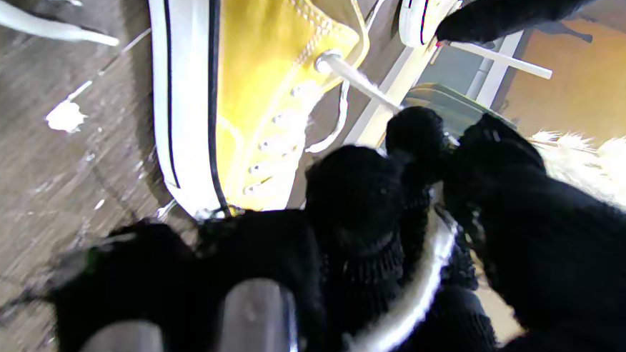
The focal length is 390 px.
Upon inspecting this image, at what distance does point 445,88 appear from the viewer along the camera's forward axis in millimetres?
608

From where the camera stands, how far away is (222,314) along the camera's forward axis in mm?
65

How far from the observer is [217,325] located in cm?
6.4

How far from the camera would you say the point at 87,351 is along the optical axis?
60mm

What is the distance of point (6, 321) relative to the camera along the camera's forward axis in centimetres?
16.7

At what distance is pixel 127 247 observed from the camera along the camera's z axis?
73 millimetres

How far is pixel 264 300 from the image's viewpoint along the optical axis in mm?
65

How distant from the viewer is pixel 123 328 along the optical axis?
0.206ft

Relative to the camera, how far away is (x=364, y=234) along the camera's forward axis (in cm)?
8.0
